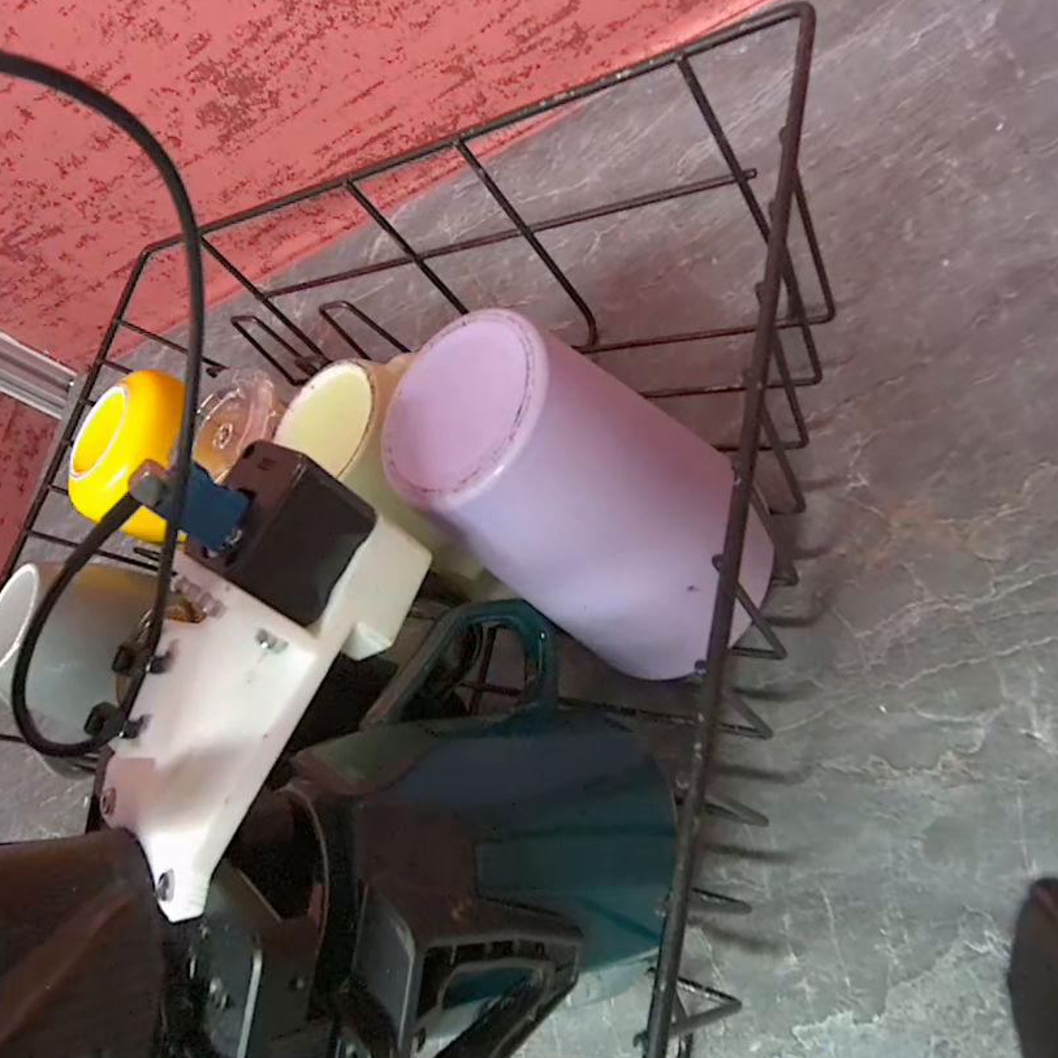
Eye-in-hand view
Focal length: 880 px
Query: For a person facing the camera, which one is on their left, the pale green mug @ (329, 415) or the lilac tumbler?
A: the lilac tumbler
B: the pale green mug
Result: A
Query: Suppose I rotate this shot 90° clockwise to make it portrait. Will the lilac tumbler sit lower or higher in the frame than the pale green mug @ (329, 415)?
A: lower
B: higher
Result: A
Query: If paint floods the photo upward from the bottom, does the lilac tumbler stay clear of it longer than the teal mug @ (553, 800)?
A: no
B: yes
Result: B
